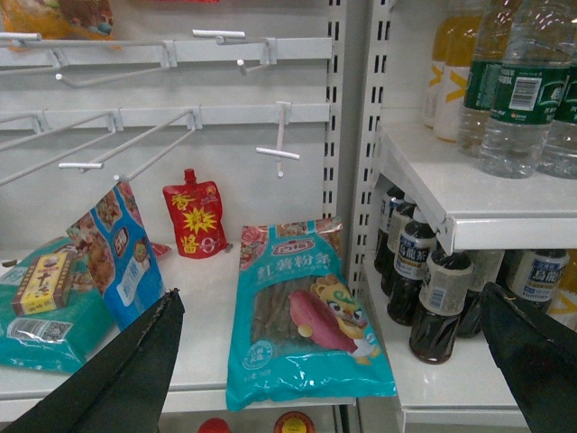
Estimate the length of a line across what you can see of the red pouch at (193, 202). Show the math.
Actual span: about 17.3 cm
Opposite edges: (185, 169), (207, 256)
Span in the image = sqrt((207 - 185)^2 + (256 - 169)^2) = 90 px
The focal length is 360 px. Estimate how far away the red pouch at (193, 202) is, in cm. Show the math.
Distance from the camera = focal length * actual span / span in the image = 360 * 17.3 / 90 = 69.2 cm
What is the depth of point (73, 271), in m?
0.551
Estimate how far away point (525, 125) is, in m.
0.377
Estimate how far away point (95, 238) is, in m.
0.389
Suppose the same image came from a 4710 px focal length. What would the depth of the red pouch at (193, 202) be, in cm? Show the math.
Distance from the camera = focal length * actual span / span in the image = 4710 * 17.3 / 90 = 905.4 cm
